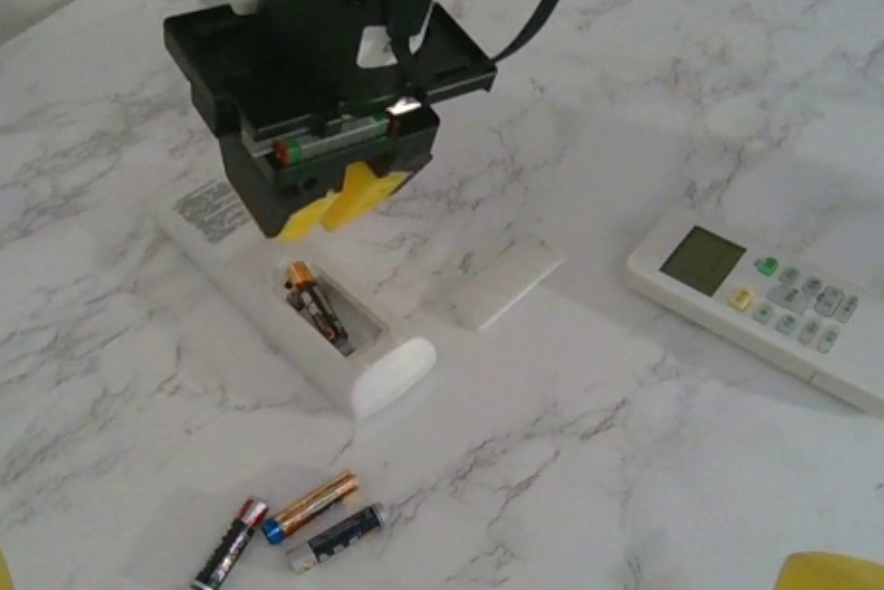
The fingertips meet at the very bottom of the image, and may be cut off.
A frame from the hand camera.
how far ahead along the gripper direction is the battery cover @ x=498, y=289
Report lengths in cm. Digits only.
26.7
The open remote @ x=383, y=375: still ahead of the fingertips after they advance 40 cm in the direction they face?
No
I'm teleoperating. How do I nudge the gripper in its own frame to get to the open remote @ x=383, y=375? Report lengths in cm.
0.5 left, 9.6 down and 21.0 forward
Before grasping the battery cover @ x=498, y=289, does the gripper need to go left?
No
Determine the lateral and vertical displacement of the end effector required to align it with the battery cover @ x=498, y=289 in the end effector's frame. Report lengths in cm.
5.0 right and 8.1 down
